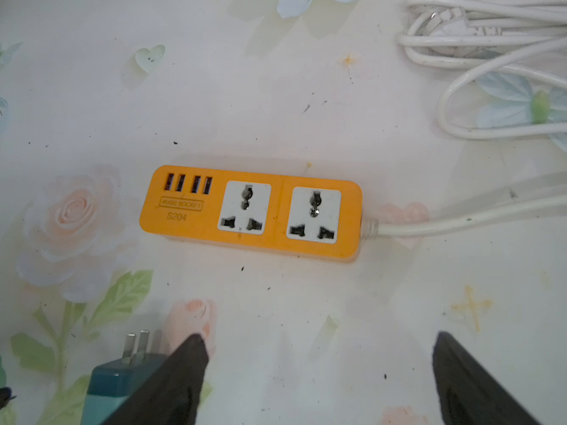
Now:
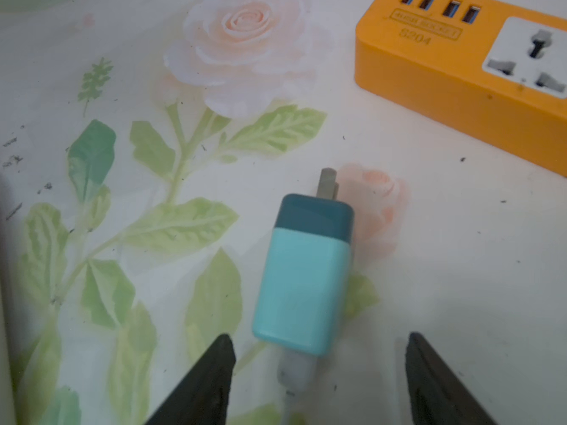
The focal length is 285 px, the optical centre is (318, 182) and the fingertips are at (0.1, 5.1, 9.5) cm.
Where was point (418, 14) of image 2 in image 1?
[176, 196]
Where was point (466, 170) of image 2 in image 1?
[245, 275]
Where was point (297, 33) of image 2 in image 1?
[116, 208]
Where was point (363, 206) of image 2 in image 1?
[190, 329]
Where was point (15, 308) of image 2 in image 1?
out of view
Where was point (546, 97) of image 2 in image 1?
[253, 236]
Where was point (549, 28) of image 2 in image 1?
[250, 183]
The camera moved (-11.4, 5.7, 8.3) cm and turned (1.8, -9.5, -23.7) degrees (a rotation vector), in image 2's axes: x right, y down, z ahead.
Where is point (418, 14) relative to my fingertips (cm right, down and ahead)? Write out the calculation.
In image 1: (176, 196)
Lens distortion: small
Without the rotation = (176, 196) rotated by (-1.8, 9.5, 23.7) degrees = (234, 158)
Parallax in x = 234 - 418 = -184 px
Pixels from centre = 234 - 318 = -84 px
Depth = (focal length * move right - pixels from centre * move ahead) / parallax = (285 * (-11.4) - (-84) * 8.3) / (-184) = (-3249 - (-697.2)) / (-184) = -2551.8 / (-184) = 13.9 cm
Right of the camera ~ 4.9 cm
Down from the camera ~ -7.7 cm
Offset = (right, down, depth) - fingertips = (4.9, -7.7, 13.9) - (0.1, 5.1, 9.5) = (4.8, -12.8, 4.4) cm
Between the fingers? no
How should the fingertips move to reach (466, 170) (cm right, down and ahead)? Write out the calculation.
In image 1: (245, 275)
Lens distortion: small
Without the rotation = (245, 275) rotated by (-1.8, 9.5, 23.7) degrees = (260, 254)
Parallax in x = 260 - 466 = -206 px
Pixels from centre = 260 - 318 = -58 px
Depth = (focal length * move right - pixels from centre * move ahead) / parallax = (285 * (-11.4) - (-58) * 8.3) / (-206) = (-3249 - (-481.4)) / (-206) = -2767.6 / (-206) = 13.4 cm
Right of the camera = (x - centre x) * depth / focal length = (466 - 318) * 13.4 / 285 = 7.0 cm
Down from the camera = (y - centre y) * depth / focal length = (170 - 182) * 13.4 / 285 = -0.6 cm
Offset = (right, down, depth) - fingertips = (7.0, -0.6, 13.4) - (0.1, 5.1, 9.5) = (6.9, -5.7, 3.9) cm
Between the fingers? no
